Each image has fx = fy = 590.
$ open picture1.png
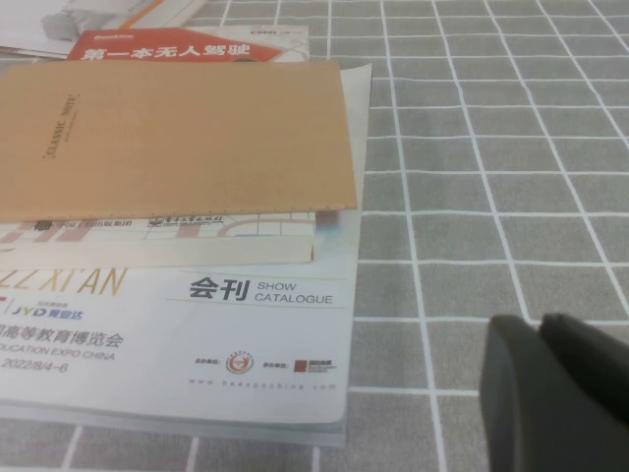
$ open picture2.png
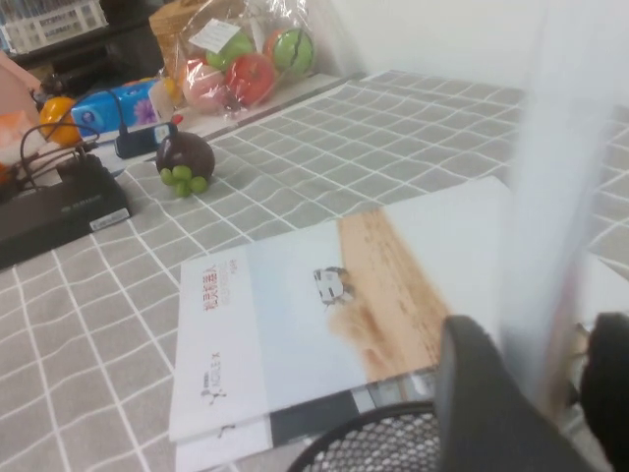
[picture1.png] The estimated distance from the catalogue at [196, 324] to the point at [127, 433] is 5.4 centimeters.
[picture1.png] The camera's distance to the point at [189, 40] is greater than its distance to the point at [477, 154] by 6.8 centimeters.
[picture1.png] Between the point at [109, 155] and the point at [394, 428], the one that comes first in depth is the point at [394, 428].
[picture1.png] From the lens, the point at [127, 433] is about 24.2 centimeters away.
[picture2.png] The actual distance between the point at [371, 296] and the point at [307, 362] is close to 7.5 centimeters.
